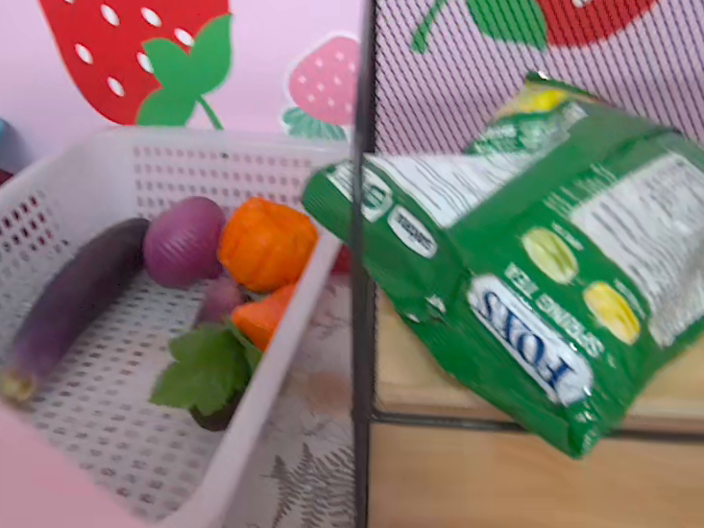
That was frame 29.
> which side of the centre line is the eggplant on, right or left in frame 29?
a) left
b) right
a
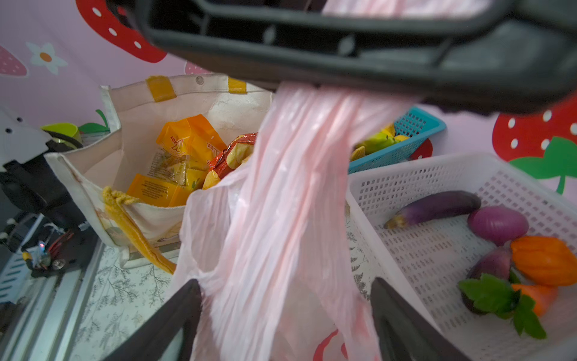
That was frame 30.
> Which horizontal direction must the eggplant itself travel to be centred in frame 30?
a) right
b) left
b
